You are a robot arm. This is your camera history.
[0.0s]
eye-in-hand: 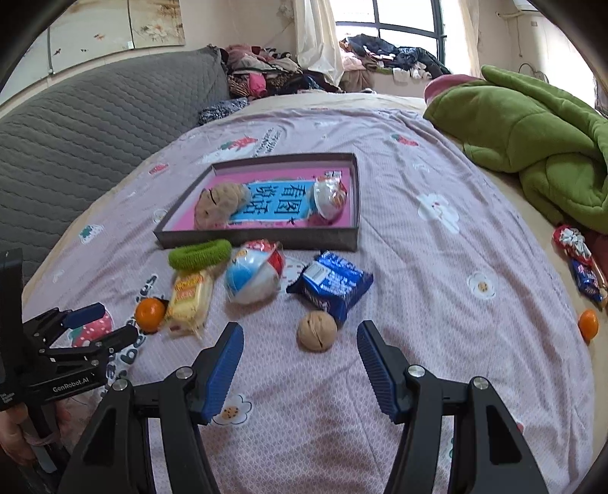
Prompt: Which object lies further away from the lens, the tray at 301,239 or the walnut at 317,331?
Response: The farther one is the tray.

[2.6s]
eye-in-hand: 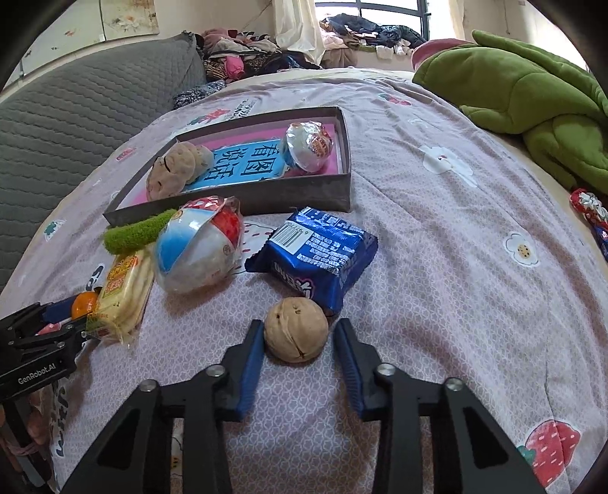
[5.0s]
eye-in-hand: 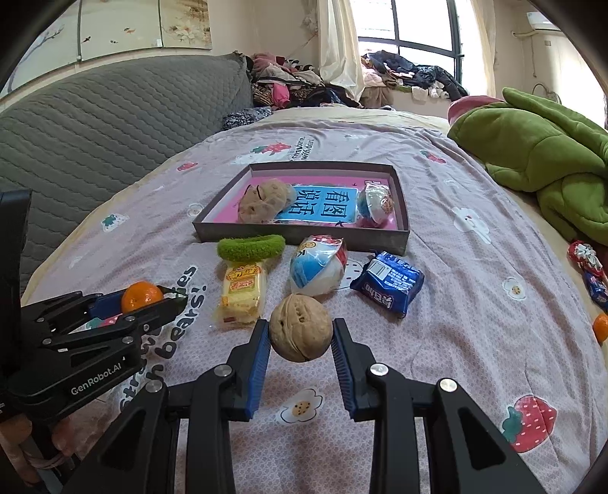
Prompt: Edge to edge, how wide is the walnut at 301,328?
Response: That'd be about 31 mm.

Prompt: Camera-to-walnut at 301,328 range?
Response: Somewhere near 104 mm.

